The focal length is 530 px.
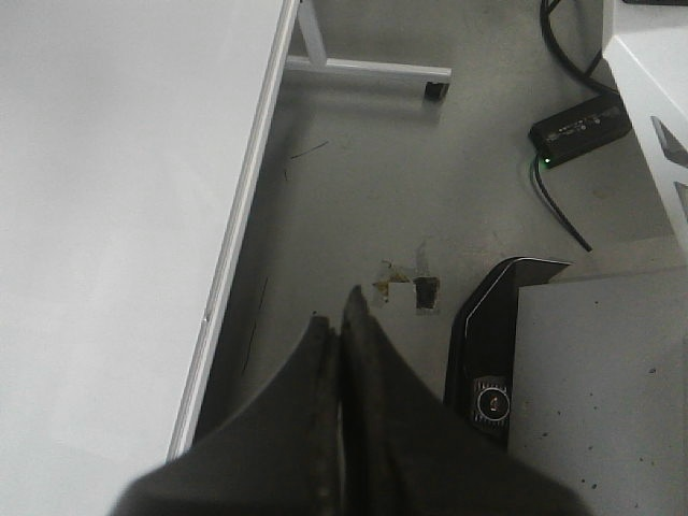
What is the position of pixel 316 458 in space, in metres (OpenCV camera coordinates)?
(-0.004, 0.028, 0.067)

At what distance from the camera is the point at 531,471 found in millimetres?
66

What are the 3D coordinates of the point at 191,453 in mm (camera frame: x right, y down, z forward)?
(-19, 28, 67)

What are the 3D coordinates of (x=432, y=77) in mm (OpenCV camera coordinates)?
(185, -329, 1115)

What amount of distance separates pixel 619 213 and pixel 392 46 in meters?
0.61

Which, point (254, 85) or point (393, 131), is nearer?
point (254, 85)

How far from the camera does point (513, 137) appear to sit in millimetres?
1128

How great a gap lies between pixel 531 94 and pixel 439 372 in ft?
2.06

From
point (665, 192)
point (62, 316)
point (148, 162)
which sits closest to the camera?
point (62, 316)

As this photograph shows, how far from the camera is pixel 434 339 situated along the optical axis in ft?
3.37

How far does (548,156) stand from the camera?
1.08m

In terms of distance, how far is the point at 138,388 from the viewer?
14.34 inches

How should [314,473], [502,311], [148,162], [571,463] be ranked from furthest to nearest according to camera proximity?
[502,311], [571,463], [148,162], [314,473]

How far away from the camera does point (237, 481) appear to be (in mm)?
60

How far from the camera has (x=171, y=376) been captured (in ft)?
1.26

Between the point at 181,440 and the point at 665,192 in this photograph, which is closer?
the point at 181,440

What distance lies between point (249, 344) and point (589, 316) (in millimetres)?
660

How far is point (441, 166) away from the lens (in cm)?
112.7

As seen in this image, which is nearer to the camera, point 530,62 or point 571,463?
point 571,463

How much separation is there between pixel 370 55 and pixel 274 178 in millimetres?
368

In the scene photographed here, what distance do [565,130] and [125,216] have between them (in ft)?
3.15

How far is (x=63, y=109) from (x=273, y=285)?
783 millimetres

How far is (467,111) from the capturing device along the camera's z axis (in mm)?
1158
